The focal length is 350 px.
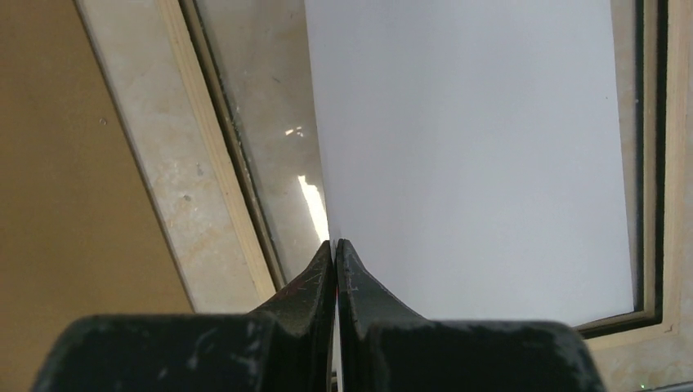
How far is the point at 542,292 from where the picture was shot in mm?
302

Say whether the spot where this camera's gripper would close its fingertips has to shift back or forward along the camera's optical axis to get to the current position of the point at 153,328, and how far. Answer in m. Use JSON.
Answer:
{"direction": "back", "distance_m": 0.116}

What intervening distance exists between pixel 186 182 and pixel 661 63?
363 mm

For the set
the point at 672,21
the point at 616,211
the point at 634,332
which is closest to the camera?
the point at 672,21

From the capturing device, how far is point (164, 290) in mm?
301

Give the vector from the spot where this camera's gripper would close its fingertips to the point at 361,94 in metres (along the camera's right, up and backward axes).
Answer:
(0.015, 0.095, -0.105)

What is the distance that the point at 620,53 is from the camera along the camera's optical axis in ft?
0.83

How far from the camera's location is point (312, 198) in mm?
281

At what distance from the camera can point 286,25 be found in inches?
9.63

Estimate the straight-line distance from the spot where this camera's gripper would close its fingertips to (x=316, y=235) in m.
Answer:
0.14

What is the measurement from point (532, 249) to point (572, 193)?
0.177 feet

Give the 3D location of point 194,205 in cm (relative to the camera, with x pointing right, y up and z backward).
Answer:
(-12.2, -0.6, -28.0)

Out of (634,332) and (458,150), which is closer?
(458,150)

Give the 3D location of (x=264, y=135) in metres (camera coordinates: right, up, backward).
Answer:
(-0.062, 0.047, -0.266)

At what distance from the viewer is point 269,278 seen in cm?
28.0

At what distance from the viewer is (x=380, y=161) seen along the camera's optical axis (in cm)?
26.7

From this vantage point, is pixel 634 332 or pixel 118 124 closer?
pixel 118 124

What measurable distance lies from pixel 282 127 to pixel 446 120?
12.2 centimetres

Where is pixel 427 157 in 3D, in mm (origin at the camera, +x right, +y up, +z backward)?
(61, 31, -267)

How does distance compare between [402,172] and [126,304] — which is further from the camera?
[126,304]

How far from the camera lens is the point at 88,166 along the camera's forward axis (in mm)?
270

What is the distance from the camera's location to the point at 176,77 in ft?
0.83

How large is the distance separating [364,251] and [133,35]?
0.755 ft

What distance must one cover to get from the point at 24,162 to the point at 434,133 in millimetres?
313

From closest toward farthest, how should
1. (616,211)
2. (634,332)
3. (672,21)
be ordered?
1. (672,21)
2. (616,211)
3. (634,332)

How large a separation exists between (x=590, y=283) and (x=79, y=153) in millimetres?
429

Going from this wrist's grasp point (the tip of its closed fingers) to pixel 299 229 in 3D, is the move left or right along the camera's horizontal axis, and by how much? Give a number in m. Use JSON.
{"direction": "left", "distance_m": 0.034}
